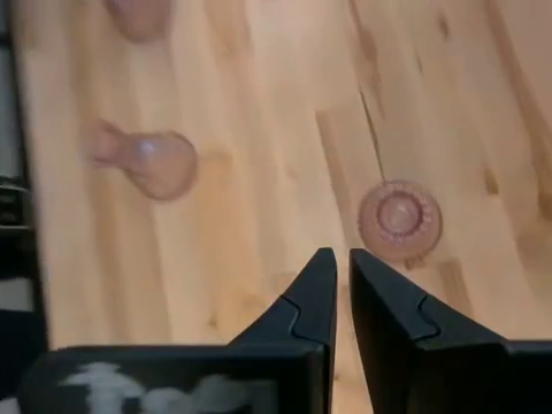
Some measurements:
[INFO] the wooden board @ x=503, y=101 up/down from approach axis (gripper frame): Up by 27 millimeters.
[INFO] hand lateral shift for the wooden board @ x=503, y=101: Right by 145 millimeters.
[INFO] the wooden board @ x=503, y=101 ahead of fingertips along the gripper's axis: 220 millimeters.
